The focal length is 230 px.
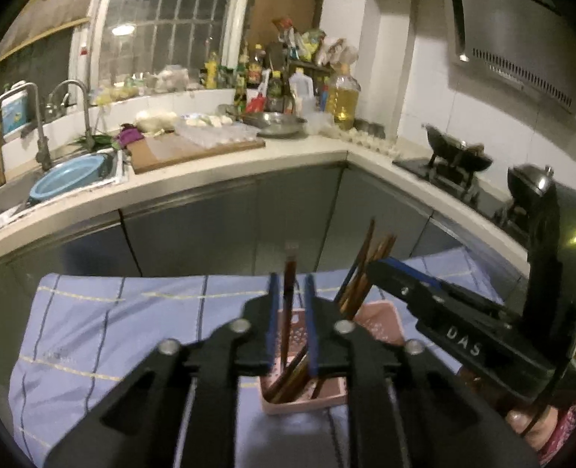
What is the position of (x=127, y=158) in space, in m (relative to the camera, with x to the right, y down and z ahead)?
(-0.442, -0.204, 0.497)

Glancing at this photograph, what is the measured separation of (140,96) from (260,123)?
1.773 feet

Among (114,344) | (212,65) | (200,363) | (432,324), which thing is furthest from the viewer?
(212,65)

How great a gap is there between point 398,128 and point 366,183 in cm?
60.0

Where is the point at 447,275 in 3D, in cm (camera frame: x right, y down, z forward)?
(38.2, 10.3, 45.4)

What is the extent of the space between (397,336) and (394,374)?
20.1cm

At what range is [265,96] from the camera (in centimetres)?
88.7

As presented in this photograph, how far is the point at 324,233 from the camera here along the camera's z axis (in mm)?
1011

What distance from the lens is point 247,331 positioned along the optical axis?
0.077m

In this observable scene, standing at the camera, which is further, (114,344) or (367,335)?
(114,344)

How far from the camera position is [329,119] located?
834mm

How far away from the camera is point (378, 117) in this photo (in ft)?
3.437

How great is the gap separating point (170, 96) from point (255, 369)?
1007 mm

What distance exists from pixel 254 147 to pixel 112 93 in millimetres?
672

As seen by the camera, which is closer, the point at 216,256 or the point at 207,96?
the point at 216,256

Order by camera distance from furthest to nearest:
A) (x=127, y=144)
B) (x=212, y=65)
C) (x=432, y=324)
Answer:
(x=212, y=65), (x=127, y=144), (x=432, y=324)

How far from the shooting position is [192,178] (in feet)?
1.592

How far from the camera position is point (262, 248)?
2.584 ft

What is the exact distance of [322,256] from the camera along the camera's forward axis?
109.6cm

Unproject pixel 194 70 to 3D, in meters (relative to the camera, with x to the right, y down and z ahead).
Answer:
(-0.431, -0.746, 0.797)

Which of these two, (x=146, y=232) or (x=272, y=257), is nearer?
(x=146, y=232)

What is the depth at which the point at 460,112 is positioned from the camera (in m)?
0.770

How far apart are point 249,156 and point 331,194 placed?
401 millimetres
